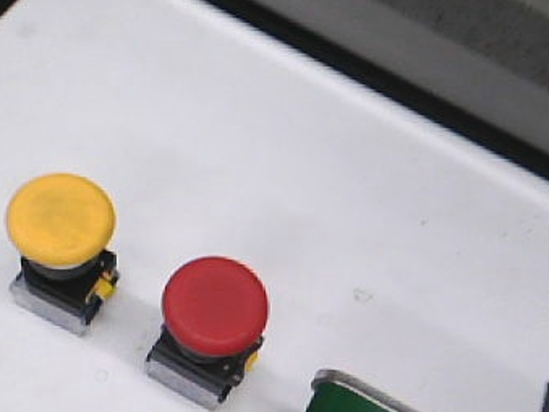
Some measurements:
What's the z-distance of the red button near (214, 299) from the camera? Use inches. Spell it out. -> Eleven inches
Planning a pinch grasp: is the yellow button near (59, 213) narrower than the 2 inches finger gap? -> Yes
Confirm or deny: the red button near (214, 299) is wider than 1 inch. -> Yes
